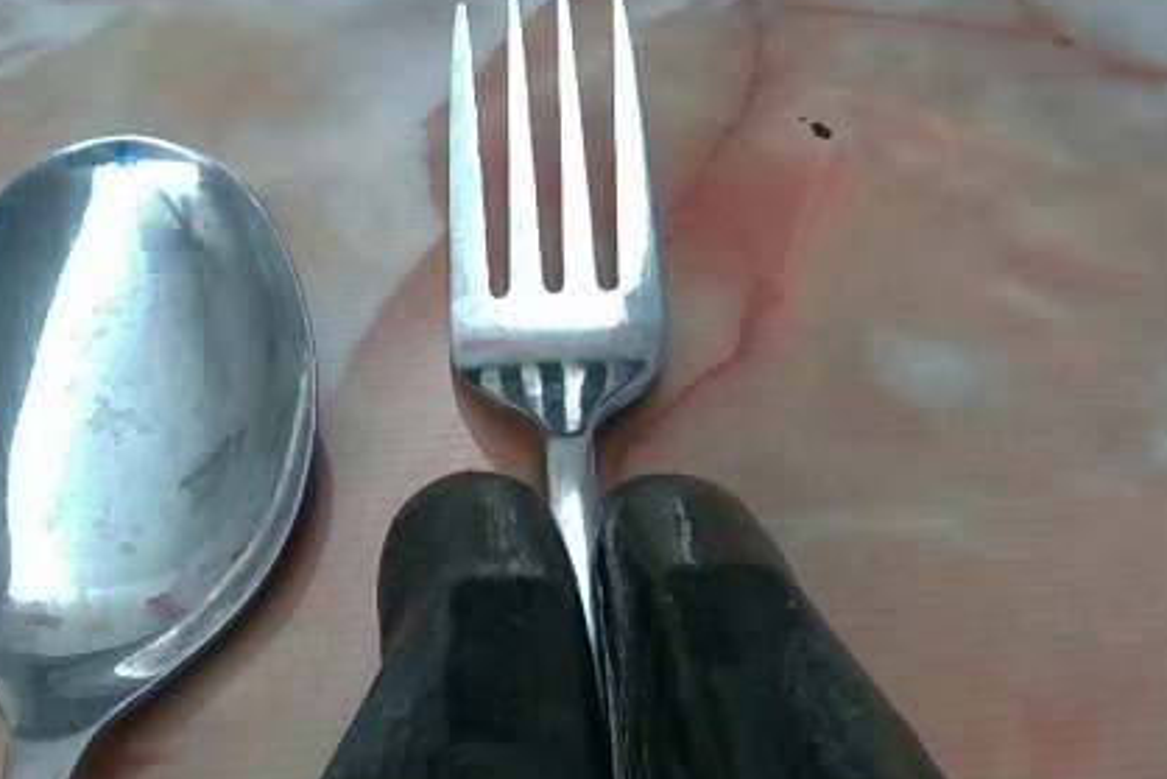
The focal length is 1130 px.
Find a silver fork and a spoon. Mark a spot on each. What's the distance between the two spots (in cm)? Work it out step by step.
Silver fork: at (573, 353), depth: about 12.1 cm
Spoon: at (107, 389), depth: about 10.9 cm
Gap in the image plane: about 4.7 cm
Depth gap = 12.1 - 10.9 = 1.2 cm
Total distance = sqrt(gap in the image plane^2 + depth gap^2) = sqrt(4.7^2 + 1.2^2) = 4.9 cm
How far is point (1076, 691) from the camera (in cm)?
10.3
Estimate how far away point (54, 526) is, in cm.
10.5
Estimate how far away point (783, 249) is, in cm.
13.5
